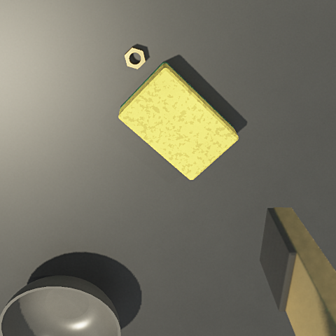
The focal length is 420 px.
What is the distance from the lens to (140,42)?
0.362 metres

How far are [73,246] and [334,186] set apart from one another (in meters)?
0.282

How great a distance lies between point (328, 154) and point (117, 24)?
23.7 cm

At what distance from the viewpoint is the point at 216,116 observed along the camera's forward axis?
36.8 centimetres

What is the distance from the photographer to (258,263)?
0.477m

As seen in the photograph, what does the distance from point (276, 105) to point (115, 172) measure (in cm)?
16.7

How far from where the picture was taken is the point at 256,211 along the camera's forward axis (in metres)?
0.445

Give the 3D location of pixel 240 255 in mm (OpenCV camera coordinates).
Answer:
(81, 97, 470)

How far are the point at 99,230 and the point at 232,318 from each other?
0.664ft

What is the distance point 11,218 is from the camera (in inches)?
17.21

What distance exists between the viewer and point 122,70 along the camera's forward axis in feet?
1.221

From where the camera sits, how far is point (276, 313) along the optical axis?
1.681ft

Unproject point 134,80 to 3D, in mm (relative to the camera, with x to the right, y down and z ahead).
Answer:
(-30, -78, 377)

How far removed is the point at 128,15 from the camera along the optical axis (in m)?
0.351

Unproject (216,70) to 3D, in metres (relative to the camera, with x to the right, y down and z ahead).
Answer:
(0.043, -0.087, 0.376)

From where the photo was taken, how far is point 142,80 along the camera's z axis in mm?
377

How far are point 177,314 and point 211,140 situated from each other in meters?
0.242
